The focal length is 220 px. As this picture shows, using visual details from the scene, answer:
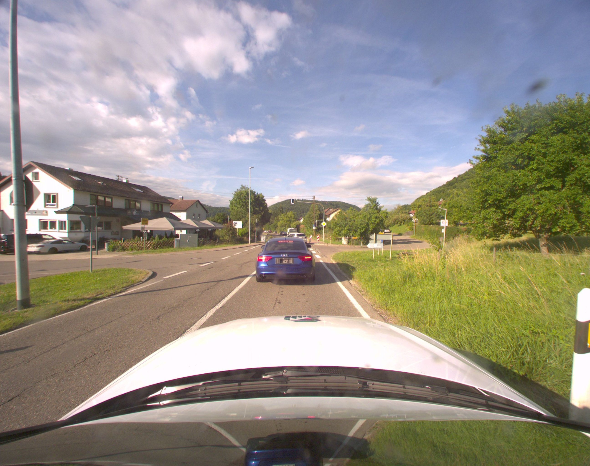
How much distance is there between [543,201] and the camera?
9.30 meters

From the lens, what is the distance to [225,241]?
28.9 metres

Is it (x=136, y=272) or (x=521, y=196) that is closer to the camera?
(x=136, y=272)

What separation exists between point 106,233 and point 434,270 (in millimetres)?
38202

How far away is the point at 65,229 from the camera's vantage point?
80.9ft

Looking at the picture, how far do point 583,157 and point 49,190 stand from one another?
4496 centimetres

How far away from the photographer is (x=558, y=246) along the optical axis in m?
13.1

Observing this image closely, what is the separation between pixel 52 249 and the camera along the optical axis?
22.0 m

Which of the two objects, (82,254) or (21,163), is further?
(82,254)

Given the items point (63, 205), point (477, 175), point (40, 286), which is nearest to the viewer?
point (40, 286)

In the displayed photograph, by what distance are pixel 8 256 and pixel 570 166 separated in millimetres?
41107

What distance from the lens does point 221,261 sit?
12698 millimetres

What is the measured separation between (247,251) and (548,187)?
19279 millimetres

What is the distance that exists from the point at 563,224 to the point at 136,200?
1744 inches

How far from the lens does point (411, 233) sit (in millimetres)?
55567

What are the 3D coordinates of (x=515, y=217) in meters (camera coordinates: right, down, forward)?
(10.23, -0.67, 10.42)

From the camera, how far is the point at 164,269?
413 inches

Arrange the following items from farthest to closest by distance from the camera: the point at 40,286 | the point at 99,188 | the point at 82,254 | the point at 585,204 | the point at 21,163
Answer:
the point at 99,188
the point at 82,254
the point at 585,204
the point at 40,286
the point at 21,163

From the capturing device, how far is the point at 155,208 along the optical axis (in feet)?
126

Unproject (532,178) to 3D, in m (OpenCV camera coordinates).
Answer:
(10.40, -2.33, 9.82)

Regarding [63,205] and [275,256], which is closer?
[275,256]

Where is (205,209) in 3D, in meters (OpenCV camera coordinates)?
(-24.33, -5.68, 57.23)

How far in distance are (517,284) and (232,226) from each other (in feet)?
96.9
